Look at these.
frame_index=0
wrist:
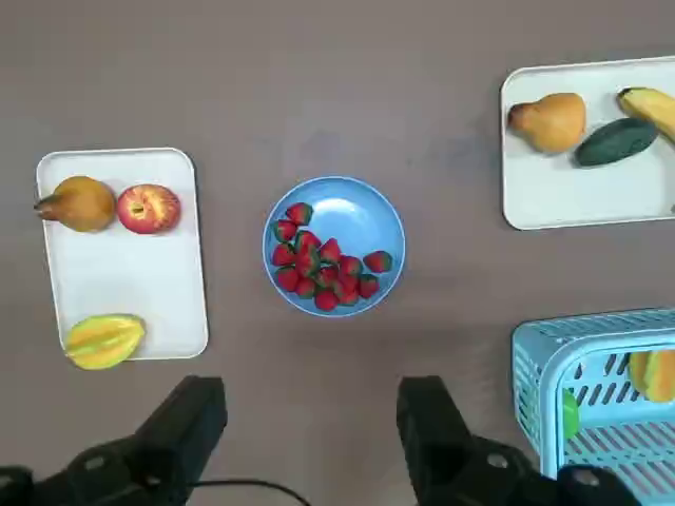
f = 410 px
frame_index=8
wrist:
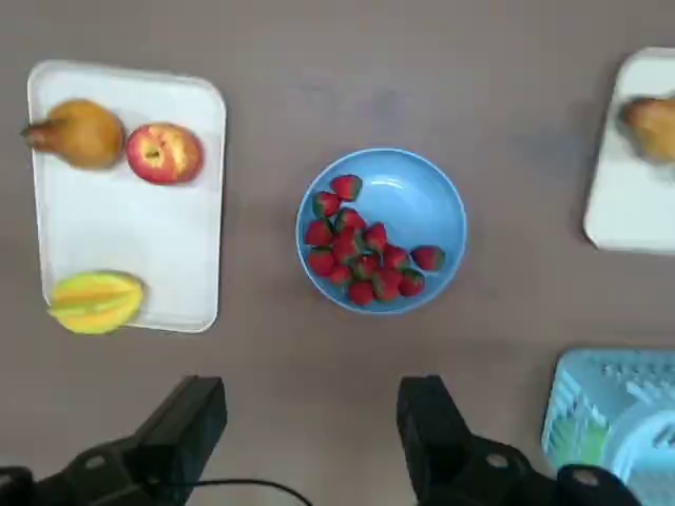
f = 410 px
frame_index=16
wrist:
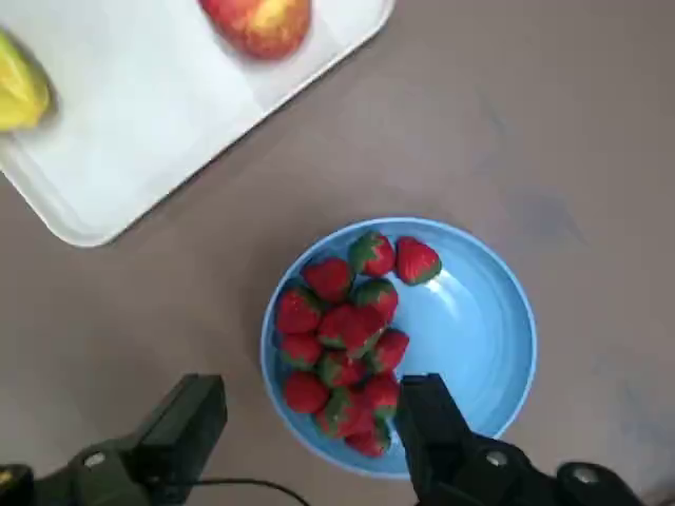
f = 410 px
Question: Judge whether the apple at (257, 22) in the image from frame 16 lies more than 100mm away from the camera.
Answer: yes

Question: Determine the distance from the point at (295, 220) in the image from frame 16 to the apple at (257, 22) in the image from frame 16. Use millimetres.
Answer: 131mm

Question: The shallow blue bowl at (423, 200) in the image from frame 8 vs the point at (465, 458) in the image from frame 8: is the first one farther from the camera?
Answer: yes

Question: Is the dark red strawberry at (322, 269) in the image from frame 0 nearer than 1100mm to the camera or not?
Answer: yes

